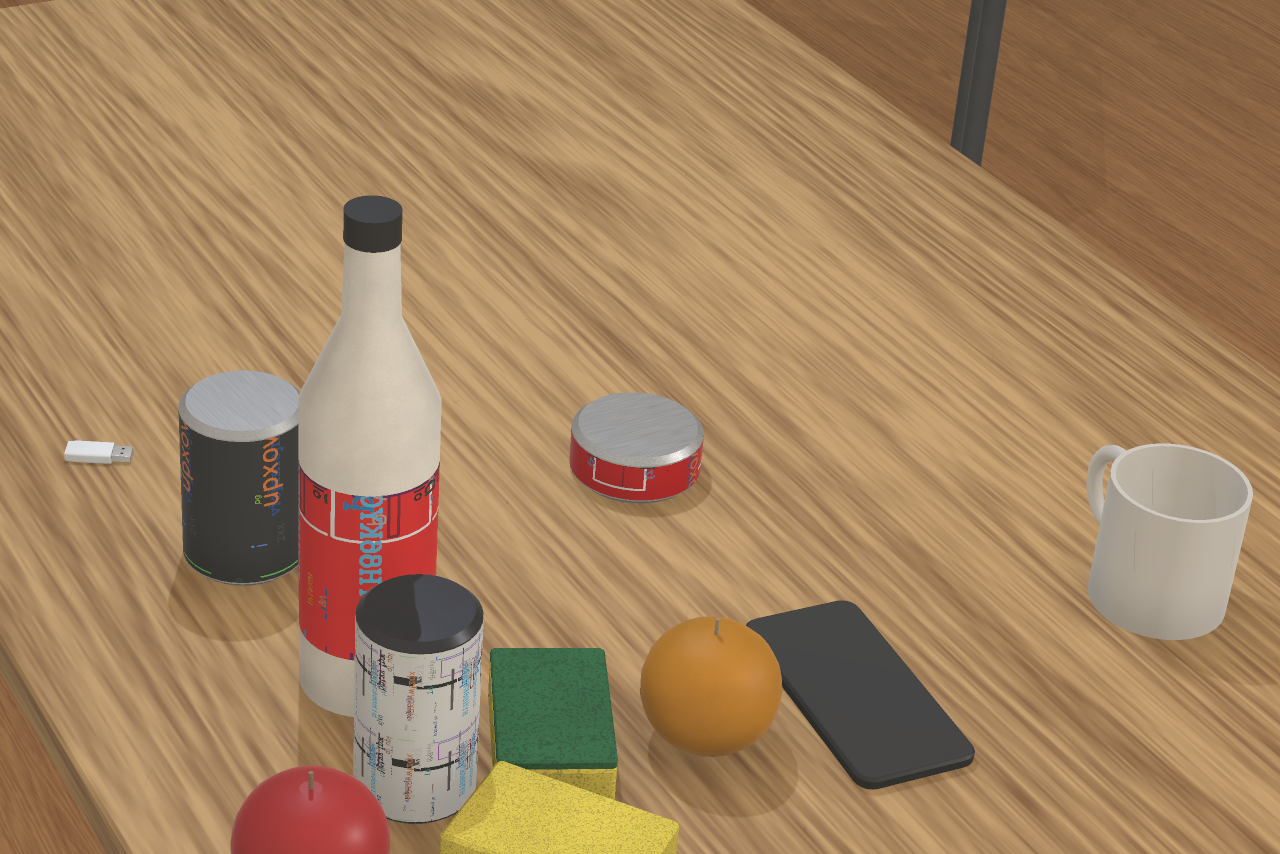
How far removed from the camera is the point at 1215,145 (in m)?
3.72

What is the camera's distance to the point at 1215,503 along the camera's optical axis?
1588 millimetres

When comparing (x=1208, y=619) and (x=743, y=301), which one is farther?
(x=743, y=301)

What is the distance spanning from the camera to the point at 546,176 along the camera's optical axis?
201.5cm

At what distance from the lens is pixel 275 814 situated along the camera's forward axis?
127.3 cm

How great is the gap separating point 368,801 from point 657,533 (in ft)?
1.23

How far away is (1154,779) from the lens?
4.757 feet

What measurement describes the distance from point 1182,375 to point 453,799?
2.300ft

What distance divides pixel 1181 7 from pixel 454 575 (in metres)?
2.86

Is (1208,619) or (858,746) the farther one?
(1208,619)

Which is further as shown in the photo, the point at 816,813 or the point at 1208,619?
the point at 1208,619

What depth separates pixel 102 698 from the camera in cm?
144.6

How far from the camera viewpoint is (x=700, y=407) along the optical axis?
174.6 cm

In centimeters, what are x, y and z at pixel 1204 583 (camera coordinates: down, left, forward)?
(9.3, -33.6, 154.2)

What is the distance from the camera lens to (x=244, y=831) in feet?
4.20

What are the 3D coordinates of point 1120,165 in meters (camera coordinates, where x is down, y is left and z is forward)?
(-0.368, -0.677, 3.647)

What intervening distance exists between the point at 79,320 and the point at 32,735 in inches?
31.06
